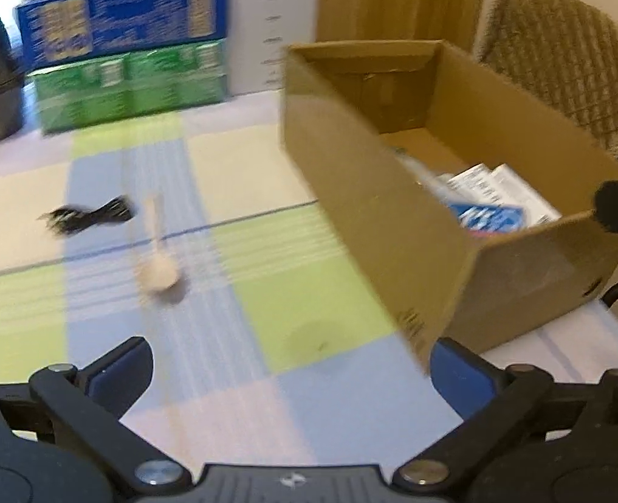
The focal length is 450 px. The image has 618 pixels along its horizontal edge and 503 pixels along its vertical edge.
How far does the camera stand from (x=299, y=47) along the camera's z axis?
454 millimetres

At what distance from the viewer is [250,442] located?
27.4 cm

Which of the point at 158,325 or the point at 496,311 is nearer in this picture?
the point at 496,311

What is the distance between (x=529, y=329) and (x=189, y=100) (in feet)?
1.661

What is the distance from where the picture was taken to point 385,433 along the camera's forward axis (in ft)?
0.937

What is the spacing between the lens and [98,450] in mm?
64

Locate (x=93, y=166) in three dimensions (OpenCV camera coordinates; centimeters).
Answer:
(-25.5, -9.9, 48.8)

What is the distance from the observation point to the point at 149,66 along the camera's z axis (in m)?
0.530

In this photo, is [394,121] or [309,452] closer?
[309,452]

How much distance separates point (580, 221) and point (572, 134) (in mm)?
158

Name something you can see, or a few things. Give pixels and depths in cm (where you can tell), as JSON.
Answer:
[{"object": "box", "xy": [381, 210], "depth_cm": 32.9}, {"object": "cable", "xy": [89, 217]}, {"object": "spoon", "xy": [157, 266], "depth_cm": 38.2}]

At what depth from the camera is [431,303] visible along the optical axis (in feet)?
0.959

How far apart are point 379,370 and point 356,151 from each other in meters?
0.166

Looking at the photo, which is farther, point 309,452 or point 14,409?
point 309,452

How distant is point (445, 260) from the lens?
26.7 cm

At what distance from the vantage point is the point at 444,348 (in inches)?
5.14

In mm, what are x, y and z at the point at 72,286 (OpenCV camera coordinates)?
(-206, 32, 358)

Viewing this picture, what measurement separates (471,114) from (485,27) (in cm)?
51.5
